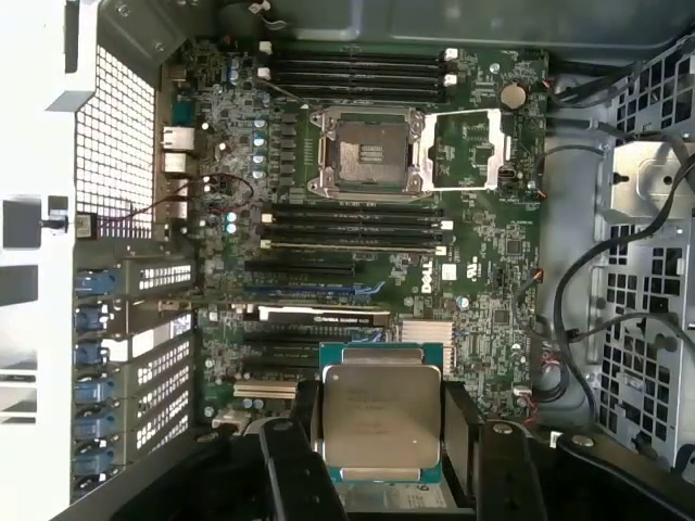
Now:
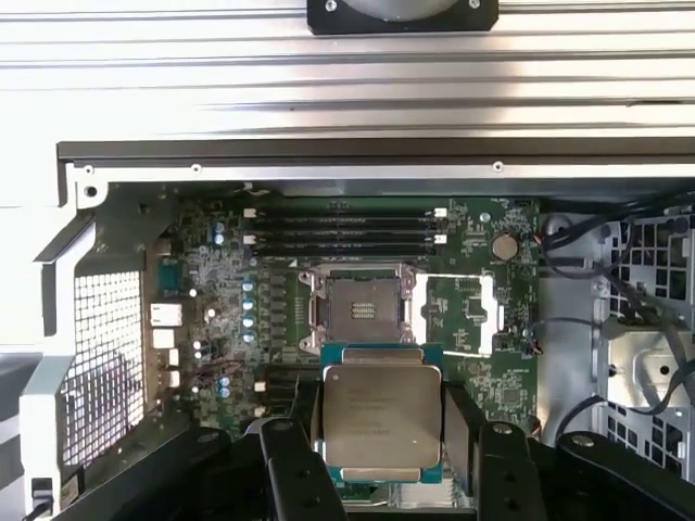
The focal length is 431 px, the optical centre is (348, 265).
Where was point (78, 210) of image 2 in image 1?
out of view
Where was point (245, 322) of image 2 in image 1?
[256, 159]
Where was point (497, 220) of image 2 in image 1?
[507, 72]
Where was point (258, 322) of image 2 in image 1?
[268, 162]
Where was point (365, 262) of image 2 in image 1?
[375, 106]
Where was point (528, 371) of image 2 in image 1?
[531, 223]
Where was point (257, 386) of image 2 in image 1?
[264, 218]
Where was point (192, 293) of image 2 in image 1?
[204, 127]
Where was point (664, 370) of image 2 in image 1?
[667, 181]
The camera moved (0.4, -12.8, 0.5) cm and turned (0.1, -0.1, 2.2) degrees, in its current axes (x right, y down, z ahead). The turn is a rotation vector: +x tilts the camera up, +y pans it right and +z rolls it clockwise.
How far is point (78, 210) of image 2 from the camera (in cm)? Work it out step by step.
In image 1: out of view, so can't triangulate
Estimated depth ≈ 20.0 cm
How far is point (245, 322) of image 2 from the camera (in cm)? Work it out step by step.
In image 1: (256, 159)
Lens distortion: small
Corrected for the turn = (256, 159) rotated by (-0.1, 0.1, -2.2) degrees = (253, 163)
Shift in y = 163 - 322 = -159 px
Pixels from centre = 163 - 265 = -102 px
Depth = (focal length * move down - pixels from centre * move ahead) / shift = (431 * (-12.8) - (-102) * 0.5) / (-159) = (-5516.8 - (-51)) / (-159) = -5465.8 / (-159) = 34.4 cm
